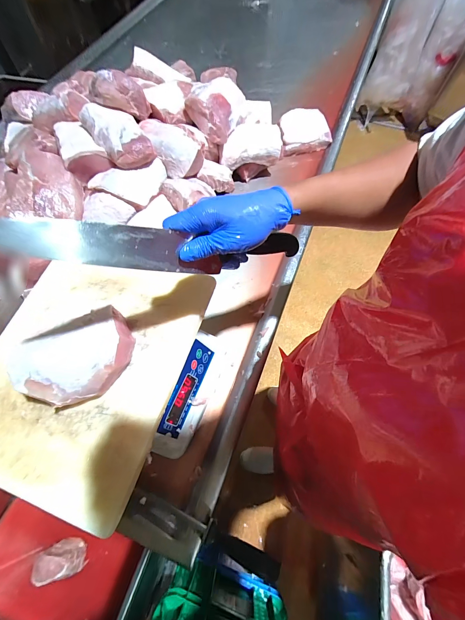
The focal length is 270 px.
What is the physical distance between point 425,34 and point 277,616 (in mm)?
2942

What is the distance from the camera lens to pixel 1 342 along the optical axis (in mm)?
447

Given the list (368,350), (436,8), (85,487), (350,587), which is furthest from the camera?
(436,8)

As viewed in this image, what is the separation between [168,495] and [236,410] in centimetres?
18.7

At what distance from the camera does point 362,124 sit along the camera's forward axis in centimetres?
223.8

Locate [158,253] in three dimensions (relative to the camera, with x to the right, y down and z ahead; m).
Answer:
(-0.082, -0.063, 0.302)

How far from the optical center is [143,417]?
1.252ft

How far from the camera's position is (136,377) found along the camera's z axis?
1.338 feet

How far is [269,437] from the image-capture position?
1270 millimetres

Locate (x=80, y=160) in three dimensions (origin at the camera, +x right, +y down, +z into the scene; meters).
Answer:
(-0.342, -0.337, 0.616)

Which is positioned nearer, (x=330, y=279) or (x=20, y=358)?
(x=20, y=358)

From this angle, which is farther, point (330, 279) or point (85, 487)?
point (330, 279)

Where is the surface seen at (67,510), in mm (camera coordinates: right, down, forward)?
(-203, 248, 337)

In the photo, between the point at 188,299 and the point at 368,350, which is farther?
the point at 188,299

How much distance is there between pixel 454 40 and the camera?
175.8cm

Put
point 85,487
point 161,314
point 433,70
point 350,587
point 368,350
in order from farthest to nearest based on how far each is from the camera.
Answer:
point 433,70 > point 350,587 > point 161,314 > point 85,487 > point 368,350

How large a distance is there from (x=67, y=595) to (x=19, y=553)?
0.282 metres

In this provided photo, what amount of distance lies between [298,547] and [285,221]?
1482 mm

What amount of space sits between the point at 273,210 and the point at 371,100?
8.402 feet

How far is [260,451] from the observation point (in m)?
1.237

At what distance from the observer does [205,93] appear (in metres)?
0.662

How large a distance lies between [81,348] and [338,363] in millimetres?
330

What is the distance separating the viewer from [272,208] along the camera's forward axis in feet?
0.971
